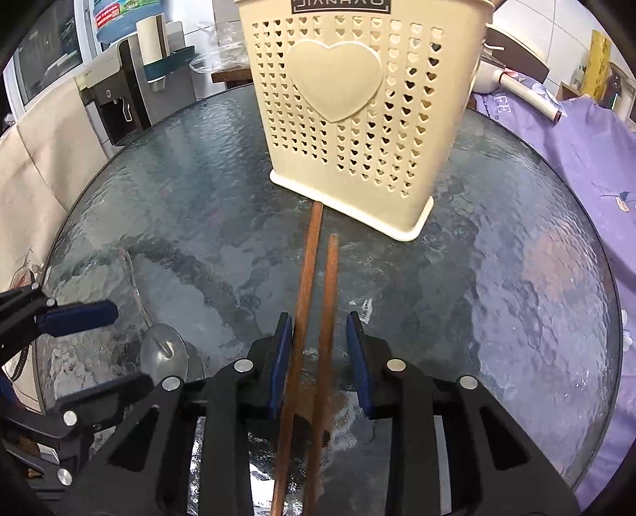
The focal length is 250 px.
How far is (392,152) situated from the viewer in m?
0.121

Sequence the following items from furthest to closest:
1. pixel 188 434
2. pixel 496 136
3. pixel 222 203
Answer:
pixel 496 136
pixel 222 203
pixel 188 434

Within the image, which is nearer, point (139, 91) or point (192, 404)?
point (192, 404)

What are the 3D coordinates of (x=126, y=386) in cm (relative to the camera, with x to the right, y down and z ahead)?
(-8.3, 5.6, 7.0)

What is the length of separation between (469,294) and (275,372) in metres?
0.133

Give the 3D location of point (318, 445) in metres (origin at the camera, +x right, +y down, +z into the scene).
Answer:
(0.000, 0.095, 0.095)

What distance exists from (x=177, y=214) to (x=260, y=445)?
7.42 inches

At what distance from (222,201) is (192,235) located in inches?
1.56

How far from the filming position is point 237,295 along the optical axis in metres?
0.144

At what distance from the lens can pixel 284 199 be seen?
19.1 cm

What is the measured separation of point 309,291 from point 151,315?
11.0 cm

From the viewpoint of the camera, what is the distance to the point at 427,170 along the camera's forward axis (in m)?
0.117

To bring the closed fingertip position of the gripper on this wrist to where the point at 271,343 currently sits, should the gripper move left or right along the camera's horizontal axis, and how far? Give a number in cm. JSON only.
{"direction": "left", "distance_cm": 1.9}

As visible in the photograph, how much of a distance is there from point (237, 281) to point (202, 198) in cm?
9.9

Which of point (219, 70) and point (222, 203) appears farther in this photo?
point (219, 70)

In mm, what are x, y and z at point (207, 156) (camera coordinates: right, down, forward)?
(-125, -114, 241)

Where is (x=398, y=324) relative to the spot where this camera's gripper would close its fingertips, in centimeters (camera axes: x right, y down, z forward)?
(4.5, 0.3, 0.3)

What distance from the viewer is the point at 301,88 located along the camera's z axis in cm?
11.7

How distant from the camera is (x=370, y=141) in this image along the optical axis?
4.85 inches

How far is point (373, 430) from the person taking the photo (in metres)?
0.099

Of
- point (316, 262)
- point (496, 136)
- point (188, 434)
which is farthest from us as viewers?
point (496, 136)

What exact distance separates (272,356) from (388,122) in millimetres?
120

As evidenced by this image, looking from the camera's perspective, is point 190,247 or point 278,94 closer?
point 278,94

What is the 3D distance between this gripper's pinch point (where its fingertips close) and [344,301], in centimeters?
2.2

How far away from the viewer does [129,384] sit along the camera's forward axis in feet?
0.235

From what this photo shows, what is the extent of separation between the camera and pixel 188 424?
0.188ft

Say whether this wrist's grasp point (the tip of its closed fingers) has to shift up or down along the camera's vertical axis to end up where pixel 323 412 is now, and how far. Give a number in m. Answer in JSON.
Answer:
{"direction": "down", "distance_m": 0.042}
